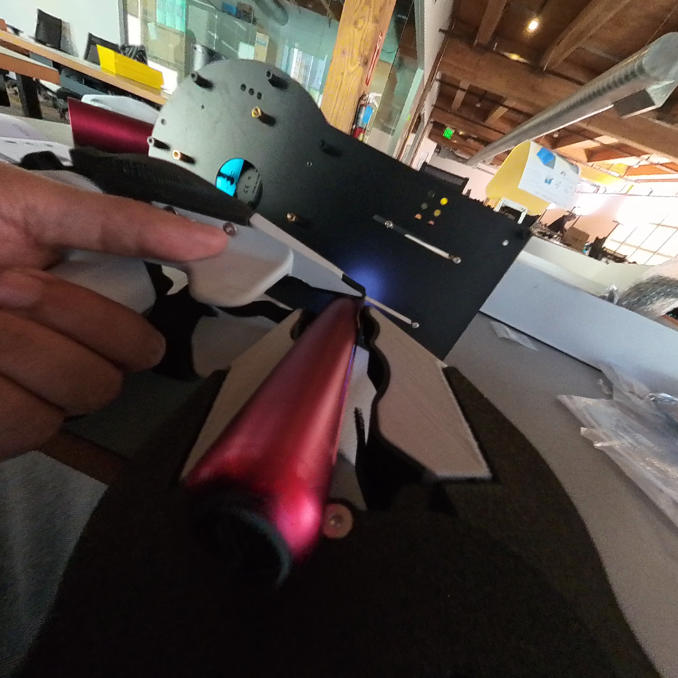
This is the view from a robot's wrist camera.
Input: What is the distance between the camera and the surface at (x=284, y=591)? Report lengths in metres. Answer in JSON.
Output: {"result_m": 0.04}
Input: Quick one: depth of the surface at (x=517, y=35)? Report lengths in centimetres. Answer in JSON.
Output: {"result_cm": 489}
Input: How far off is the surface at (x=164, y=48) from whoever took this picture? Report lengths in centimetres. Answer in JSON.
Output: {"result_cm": 371}
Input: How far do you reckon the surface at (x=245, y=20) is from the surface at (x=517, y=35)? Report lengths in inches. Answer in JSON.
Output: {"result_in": 182}
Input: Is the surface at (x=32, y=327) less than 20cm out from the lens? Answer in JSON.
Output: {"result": true}
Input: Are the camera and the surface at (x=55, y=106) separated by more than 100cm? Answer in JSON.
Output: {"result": true}
